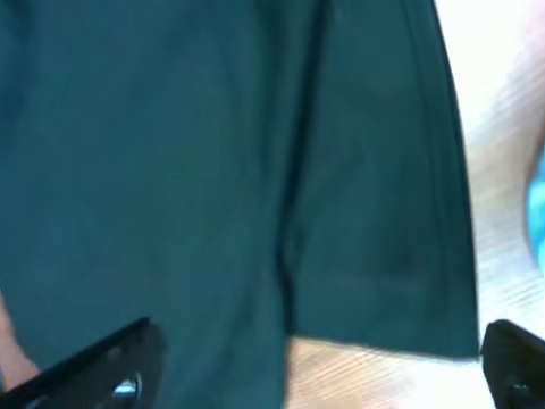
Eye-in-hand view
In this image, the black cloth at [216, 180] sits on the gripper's left.
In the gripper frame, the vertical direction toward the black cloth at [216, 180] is down.
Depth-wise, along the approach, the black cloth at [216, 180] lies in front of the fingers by 0.205 m.
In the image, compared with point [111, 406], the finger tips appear higher.
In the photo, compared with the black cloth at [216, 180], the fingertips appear lower.
